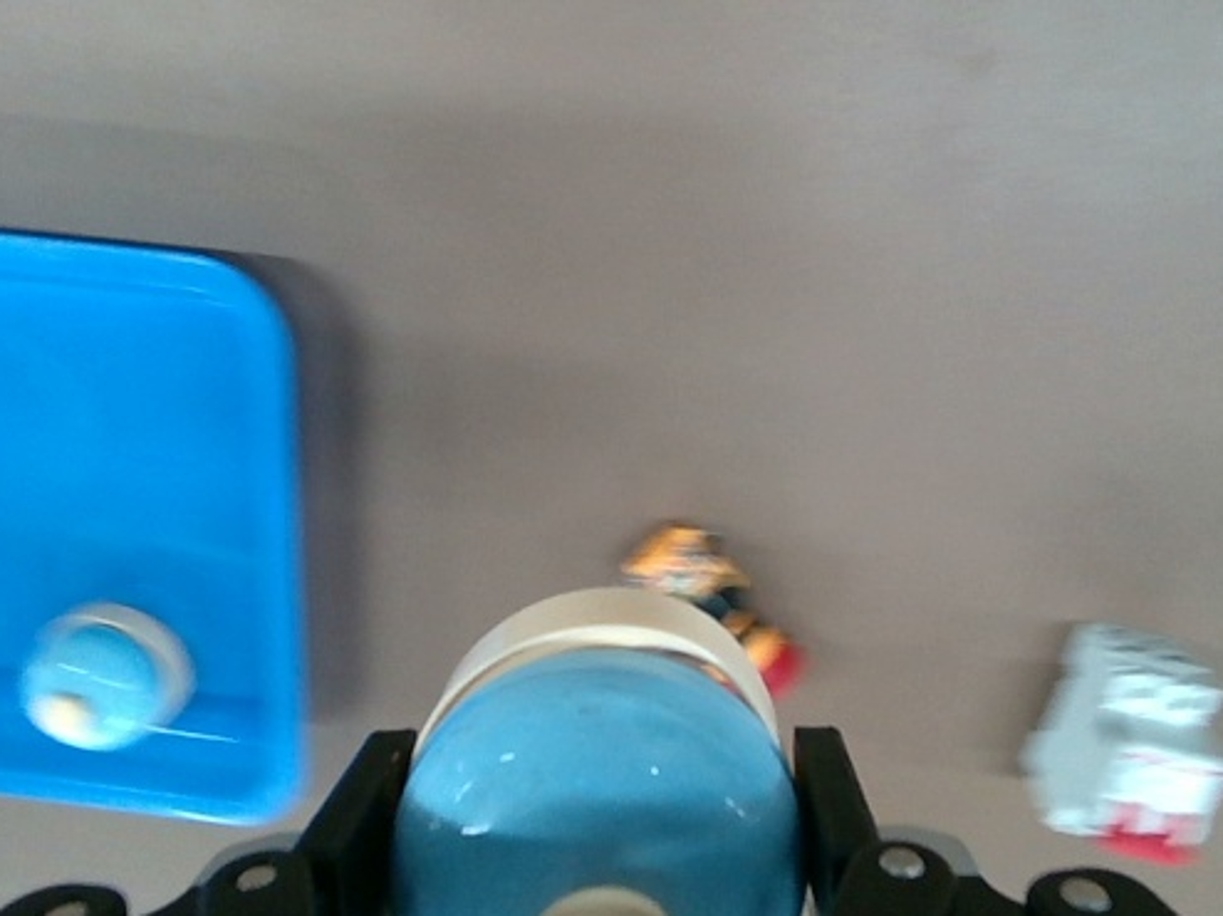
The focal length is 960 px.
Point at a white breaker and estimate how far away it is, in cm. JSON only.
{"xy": [1130, 731], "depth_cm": 35.8}
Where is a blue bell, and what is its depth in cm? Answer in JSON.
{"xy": [602, 800], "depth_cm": 11.8}
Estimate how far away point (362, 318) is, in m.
0.39
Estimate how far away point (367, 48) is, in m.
0.36
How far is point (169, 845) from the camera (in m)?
0.49
